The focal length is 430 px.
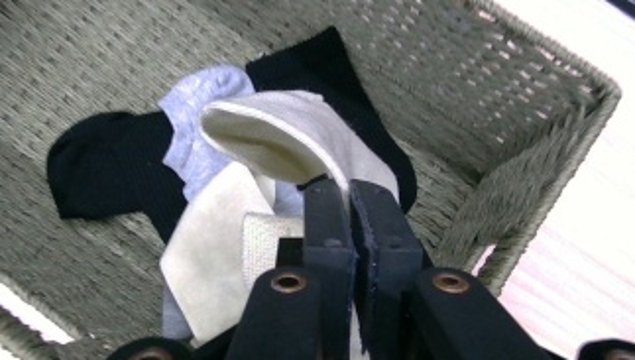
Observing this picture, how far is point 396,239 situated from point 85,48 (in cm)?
32.1

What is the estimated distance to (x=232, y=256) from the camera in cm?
26.3

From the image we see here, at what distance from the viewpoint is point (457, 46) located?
24.7 cm

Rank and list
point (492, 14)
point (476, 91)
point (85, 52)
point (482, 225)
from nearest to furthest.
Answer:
point (492, 14) < point (482, 225) < point (476, 91) < point (85, 52)

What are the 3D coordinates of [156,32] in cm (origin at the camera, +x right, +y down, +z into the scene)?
(-12.2, -11.2, 32.2)

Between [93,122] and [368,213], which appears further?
[93,122]

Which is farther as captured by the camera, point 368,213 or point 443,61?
point 443,61

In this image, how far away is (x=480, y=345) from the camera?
59mm

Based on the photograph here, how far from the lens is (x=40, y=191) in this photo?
298 mm

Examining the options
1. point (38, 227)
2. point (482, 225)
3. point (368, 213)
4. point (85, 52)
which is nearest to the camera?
point (368, 213)

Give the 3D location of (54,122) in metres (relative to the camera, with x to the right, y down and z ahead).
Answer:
(-0.193, -0.042, 0.306)

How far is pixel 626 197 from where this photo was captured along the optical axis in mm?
324

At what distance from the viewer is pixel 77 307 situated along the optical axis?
0.248m

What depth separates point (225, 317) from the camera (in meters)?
0.252

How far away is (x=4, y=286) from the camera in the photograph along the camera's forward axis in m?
0.223

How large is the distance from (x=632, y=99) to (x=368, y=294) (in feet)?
1.167

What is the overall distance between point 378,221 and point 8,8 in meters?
0.363

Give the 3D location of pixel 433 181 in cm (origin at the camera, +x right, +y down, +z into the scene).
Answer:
(8.4, 0.2, 31.3)

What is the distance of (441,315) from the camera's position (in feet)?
0.213

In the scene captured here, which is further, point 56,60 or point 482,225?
point 56,60

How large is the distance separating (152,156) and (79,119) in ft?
0.229

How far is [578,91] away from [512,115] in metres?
0.053

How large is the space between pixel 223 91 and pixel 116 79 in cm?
8.6
